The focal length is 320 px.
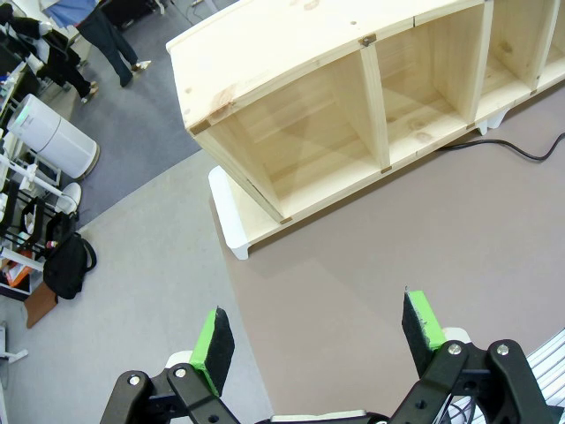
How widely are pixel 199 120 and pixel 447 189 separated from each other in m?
0.44

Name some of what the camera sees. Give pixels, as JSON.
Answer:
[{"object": "cable", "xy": [532, 157]}]

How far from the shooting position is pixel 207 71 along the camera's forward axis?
34.4cm

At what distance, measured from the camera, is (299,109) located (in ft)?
1.93

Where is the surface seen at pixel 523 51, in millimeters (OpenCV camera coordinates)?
(457, -313, 422)

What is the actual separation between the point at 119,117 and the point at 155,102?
0.44 metres

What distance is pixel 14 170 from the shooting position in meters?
1.82

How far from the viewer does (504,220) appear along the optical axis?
467mm

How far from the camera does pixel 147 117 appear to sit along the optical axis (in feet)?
7.46

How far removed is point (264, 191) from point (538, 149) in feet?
1.79

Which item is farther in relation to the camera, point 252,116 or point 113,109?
point 113,109

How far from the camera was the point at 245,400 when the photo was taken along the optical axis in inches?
48.77

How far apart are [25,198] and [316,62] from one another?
119.07 inches

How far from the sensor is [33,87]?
312.1cm

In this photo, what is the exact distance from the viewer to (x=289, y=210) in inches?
21.31

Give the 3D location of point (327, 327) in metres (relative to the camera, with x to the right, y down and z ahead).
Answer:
(0.076, 0.185, 0.511)

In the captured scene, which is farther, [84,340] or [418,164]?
[84,340]

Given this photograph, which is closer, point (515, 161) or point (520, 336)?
point (520, 336)
